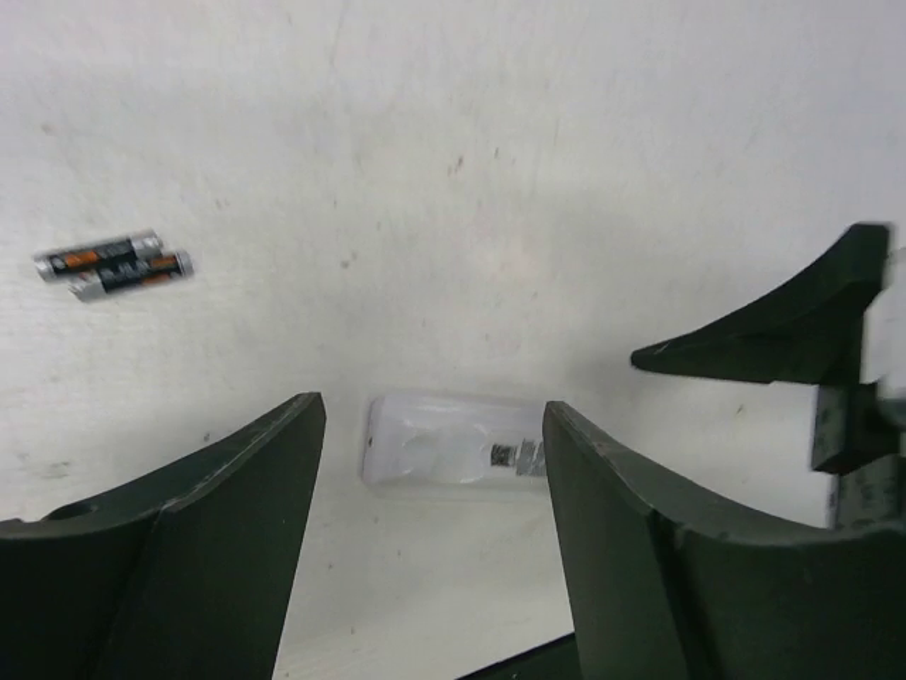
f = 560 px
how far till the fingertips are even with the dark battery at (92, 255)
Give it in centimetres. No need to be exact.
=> 8 centimetres from the fingertips.
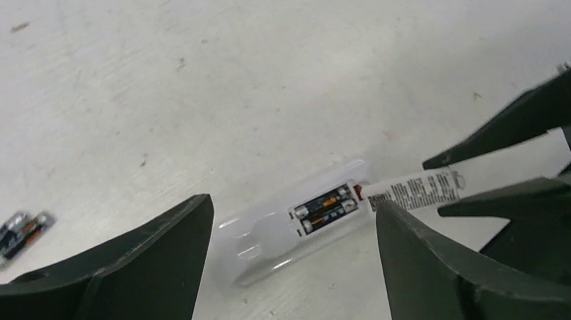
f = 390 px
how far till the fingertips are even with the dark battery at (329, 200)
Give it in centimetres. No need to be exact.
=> 8 centimetres from the fingertips.
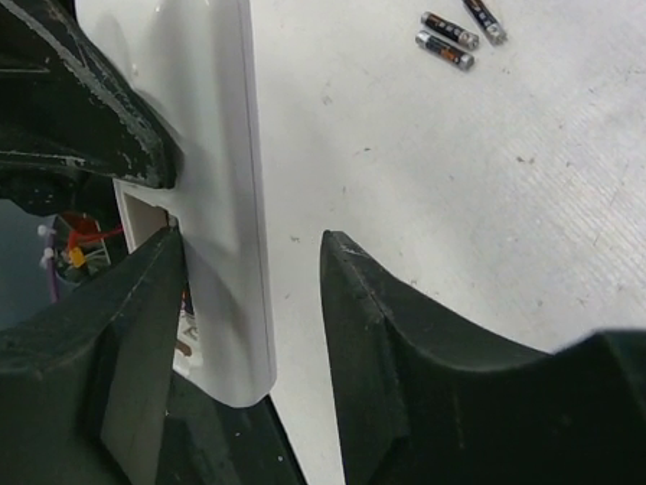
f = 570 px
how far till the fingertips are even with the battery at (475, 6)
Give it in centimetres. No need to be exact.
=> 24 centimetres from the fingertips.
